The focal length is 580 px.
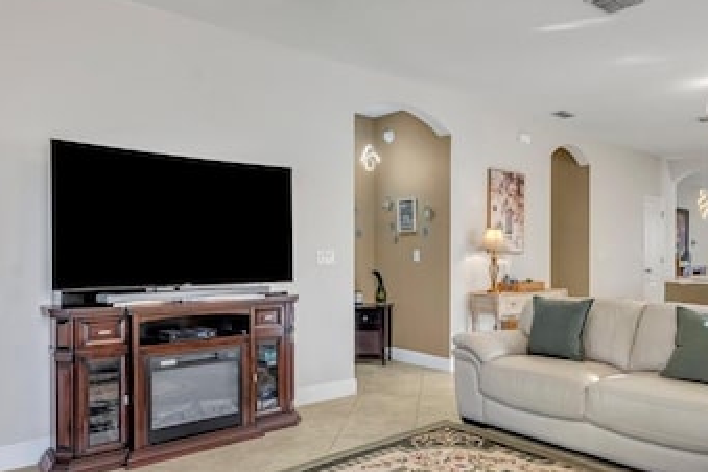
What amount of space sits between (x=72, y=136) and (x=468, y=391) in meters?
2.91

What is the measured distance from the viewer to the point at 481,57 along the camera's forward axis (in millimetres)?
4523

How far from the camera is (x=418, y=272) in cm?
612

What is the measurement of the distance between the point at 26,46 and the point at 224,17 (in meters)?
1.15

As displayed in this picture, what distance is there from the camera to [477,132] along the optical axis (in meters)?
5.87

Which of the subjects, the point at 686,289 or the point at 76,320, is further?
the point at 686,289

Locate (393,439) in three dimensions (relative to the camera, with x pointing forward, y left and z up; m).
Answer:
(3.58, -0.27, -1.29)

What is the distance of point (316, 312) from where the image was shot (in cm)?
463

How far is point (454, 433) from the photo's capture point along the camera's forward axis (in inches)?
143

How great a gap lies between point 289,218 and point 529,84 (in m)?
2.62

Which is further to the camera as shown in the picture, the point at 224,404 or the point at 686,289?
the point at 686,289

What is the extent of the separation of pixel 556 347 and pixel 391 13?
8.00 ft

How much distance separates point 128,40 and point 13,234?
1.36 metres

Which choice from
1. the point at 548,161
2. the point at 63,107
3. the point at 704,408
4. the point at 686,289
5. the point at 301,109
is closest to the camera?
the point at 704,408

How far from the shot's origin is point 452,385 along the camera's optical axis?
5.07 meters

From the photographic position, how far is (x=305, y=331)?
4.57 m

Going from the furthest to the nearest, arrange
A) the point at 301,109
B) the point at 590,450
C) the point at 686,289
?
the point at 686,289, the point at 301,109, the point at 590,450

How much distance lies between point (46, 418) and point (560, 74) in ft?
14.8

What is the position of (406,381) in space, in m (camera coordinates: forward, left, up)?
(5.30, -0.52, -1.36)

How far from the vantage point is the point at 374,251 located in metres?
6.83

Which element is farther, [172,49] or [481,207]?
[481,207]

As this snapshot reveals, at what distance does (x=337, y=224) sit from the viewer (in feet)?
15.6

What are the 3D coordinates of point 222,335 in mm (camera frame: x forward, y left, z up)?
(3815, 809, -641)
